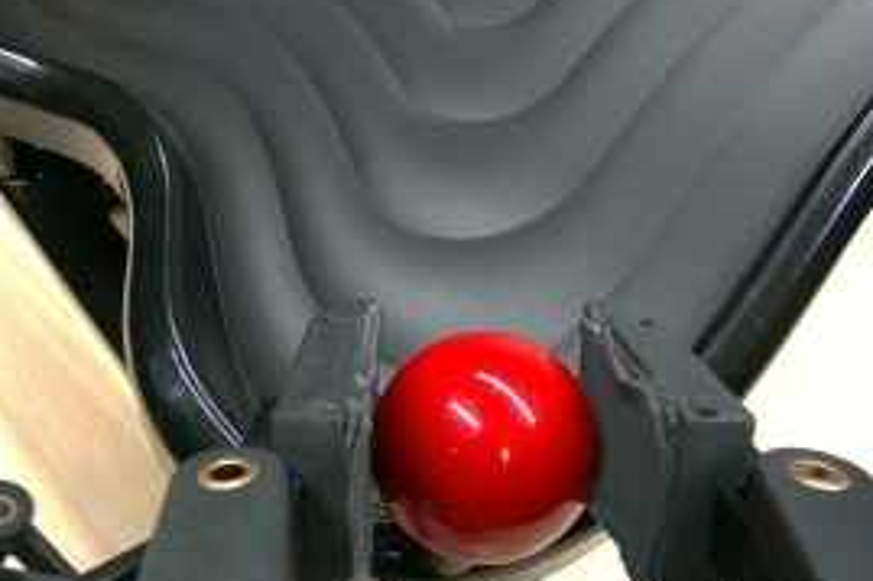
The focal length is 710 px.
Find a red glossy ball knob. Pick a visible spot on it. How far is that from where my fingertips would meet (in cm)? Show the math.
Where the fingertips would meet: pixel (473, 358), depth ≈ 11.2 cm
Red glossy ball knob: pixel (485, 446), depth ≈ 8.6 cm
Ahead = object depth − fingertip depth = 8.6 − 11.2 = -2.6 cm
Right of the fingertips ≈ -0.1 cm
Down from the fingertips ≈ 0.9 cm
Straight-line distance = √(ahead² + right² + down²) = √((-2.6)² + (-0.1)² + 0.9²) = 2.8 cm
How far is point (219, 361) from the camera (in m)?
0.137
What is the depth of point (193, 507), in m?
0.063
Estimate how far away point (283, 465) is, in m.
0.070
